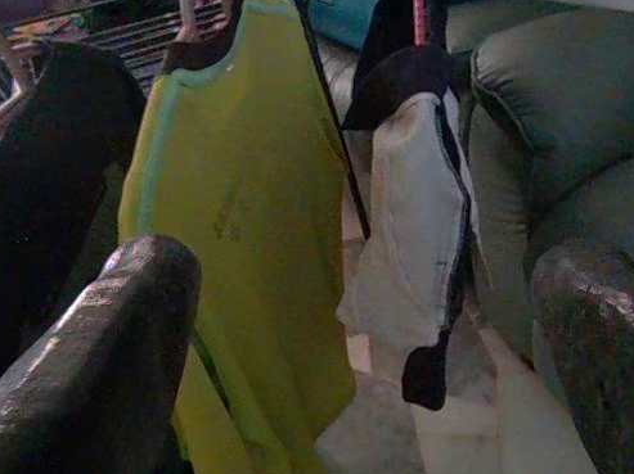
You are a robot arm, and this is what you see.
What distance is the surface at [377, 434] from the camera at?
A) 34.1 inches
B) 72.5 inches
A
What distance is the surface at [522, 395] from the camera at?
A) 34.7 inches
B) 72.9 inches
A
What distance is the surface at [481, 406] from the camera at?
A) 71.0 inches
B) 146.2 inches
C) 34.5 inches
C
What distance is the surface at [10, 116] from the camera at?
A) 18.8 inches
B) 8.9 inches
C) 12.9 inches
C
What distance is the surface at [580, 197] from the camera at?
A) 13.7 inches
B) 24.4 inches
B
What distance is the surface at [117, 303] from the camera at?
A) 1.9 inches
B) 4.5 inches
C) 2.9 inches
C
